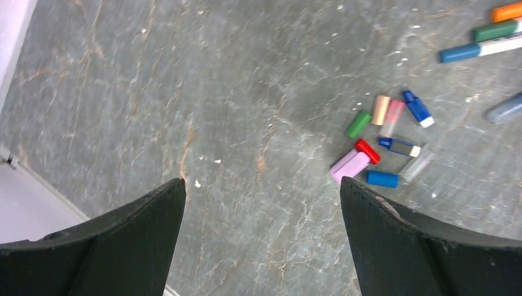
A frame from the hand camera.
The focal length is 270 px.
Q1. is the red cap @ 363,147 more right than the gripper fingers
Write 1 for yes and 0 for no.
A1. 1

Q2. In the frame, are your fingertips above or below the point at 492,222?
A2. The fingertips appear above the point at 492,222 in the frame.

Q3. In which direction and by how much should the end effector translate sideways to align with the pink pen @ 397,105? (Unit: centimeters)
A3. It's 14.0 cm to the right.

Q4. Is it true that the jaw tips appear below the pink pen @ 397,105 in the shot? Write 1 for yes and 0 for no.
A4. 1.

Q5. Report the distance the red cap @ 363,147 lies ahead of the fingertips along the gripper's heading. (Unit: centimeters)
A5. Looks like 10.3 cm.

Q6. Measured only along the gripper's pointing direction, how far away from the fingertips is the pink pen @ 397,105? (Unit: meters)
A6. Looks like 0.127 m.

